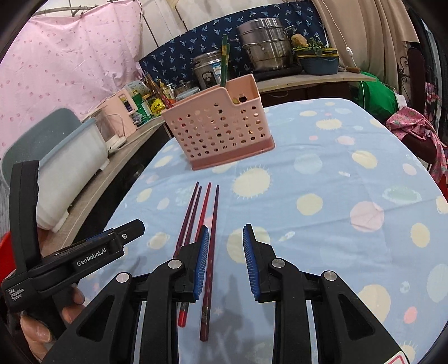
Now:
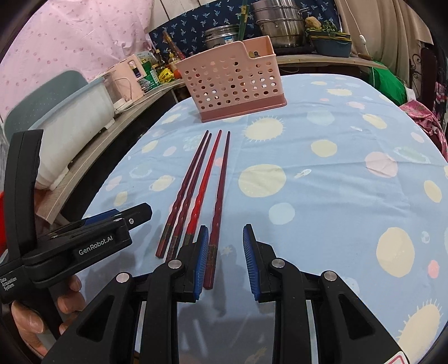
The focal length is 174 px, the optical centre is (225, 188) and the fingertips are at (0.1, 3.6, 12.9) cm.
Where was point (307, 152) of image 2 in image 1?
[293, 210]
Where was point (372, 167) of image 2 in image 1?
[357, 222]
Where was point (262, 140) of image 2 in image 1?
[250, 197]
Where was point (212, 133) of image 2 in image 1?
[202, 187]
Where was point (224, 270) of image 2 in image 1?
[216, 325]
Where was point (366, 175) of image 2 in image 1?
[349, 232]
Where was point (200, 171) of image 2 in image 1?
[192, 232]
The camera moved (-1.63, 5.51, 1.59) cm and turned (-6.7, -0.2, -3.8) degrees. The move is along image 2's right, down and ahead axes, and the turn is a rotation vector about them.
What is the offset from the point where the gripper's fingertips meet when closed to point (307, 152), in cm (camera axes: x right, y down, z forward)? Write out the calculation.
Match in image 1: (293, 210)
Lens distortion: too large to triangulate
Estimated depth: about 19.6 cm
Right of the camera: about 10.3 cm
Down from the camera: about -4.5 cm
Offset = (right, down, depth) - fingertips = (10.3, -4.5, 19.6) - (0.1, 3.6, 12.9) = (10.2, -8.1, 6.7) cm
Is that point where the fingertips would close? no
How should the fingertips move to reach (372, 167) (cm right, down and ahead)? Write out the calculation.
Match in image 1: (357, 222)
Lens distortion: too large to triangulate
Estimated depth: about 14.5 cm
Right of the camera: about 17.0 cm
Down from the camera: about -2.4 cm
Offset = (right, down, depth) - fingertips = (17.0, -2.4, 14.5) - (0.1, 3.6, 12.9) = (16.9, -6.0, 1.6) cm
Is that point where the fingertips would close? no
